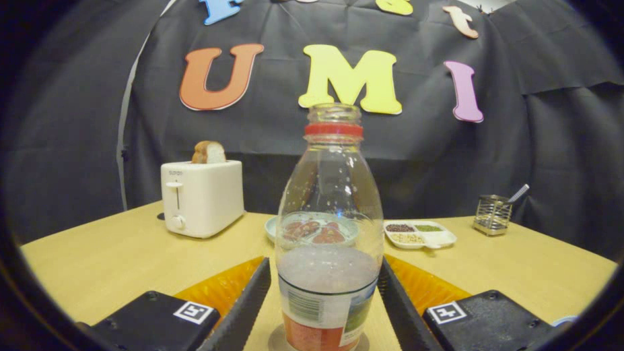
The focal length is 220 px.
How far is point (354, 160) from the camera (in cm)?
11.4
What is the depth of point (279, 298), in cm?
23.2
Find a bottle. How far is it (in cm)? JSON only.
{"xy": [330, 216], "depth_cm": 10.5}
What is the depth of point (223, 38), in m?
0.645
